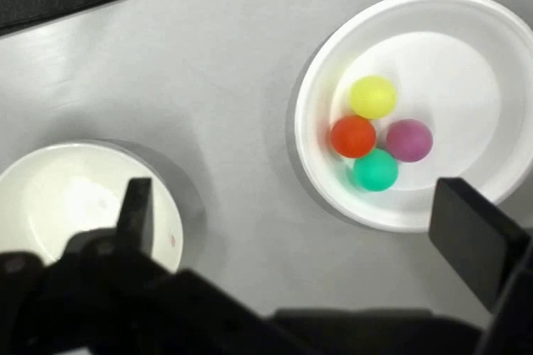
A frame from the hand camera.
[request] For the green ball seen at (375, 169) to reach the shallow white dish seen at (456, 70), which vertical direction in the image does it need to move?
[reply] Up
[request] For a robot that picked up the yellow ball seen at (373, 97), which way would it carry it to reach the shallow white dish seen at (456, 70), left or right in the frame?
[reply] Right
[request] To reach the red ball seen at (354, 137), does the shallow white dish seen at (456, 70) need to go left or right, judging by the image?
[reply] Left
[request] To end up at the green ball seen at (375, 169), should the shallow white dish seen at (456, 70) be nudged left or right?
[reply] Left
